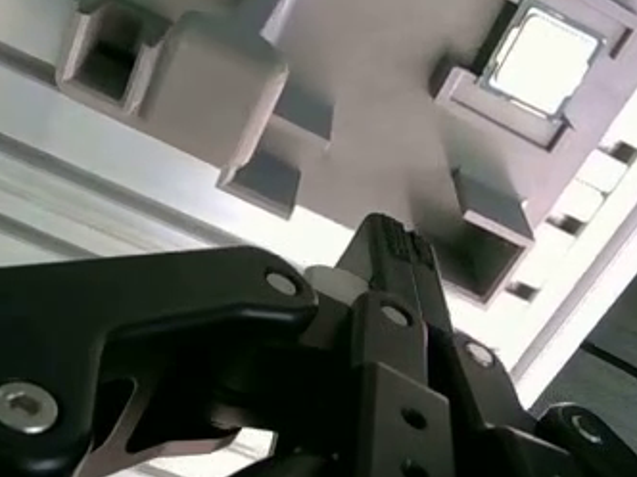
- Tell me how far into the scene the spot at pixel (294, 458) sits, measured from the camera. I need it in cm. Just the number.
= 8.7
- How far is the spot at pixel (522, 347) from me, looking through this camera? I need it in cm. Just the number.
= 38.2
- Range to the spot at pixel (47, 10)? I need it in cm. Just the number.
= 32.2
